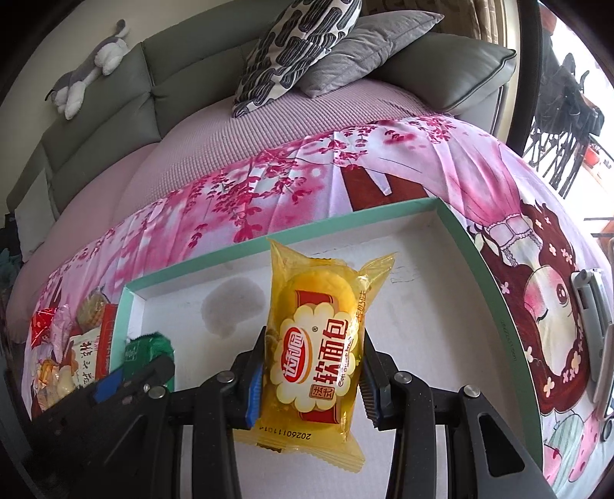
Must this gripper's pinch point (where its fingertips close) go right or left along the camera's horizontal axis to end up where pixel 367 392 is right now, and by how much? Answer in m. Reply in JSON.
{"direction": "right", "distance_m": 0.020}

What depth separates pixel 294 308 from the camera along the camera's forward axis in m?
0.09

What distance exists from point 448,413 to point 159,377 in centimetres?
16.0

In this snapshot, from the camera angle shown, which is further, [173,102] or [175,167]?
[173,102]

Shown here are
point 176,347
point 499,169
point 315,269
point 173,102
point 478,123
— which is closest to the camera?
point 315,269

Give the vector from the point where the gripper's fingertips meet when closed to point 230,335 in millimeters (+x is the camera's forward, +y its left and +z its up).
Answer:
(36, 62, -12)

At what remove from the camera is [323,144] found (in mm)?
290

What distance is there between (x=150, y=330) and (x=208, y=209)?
15.7 centimetres

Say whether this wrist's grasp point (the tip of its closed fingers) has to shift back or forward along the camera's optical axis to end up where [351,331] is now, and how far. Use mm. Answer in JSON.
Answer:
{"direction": "back", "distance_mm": 42}

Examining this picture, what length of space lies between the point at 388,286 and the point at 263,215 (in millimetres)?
142

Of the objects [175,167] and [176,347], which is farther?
[175,167]

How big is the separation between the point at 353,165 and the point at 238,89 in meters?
0.38

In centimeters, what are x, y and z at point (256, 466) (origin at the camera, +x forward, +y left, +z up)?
(11.0, 3.6, -12.6)

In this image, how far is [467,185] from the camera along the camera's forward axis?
205 mm

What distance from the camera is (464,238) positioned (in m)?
0.14

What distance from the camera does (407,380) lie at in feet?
0.24

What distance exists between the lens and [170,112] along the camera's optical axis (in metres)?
0.63

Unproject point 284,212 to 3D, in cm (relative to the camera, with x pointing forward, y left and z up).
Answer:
(22.7, 2.6, 5.7)

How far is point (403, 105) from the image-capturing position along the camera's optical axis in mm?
352

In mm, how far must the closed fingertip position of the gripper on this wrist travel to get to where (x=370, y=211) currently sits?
96

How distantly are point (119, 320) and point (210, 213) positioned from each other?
0.16 meters

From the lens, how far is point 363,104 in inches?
13.88

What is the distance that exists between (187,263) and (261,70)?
1.439ft

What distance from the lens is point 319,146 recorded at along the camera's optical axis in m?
0.29

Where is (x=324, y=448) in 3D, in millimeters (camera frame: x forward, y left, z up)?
(74, -5, -71)

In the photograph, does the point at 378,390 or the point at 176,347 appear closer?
the point at 378,390

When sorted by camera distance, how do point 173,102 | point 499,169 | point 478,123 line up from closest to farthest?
point 499,169 < point 478,123 < point 173,102
